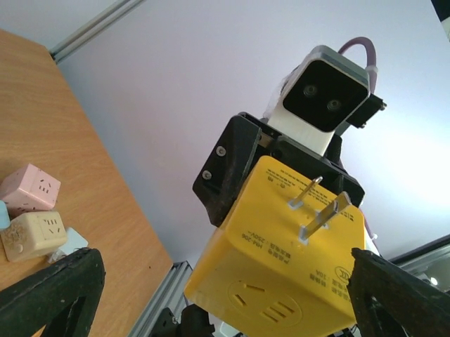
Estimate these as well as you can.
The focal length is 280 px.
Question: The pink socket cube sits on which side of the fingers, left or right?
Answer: Left.

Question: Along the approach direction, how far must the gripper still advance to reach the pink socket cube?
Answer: About 27.4cm.

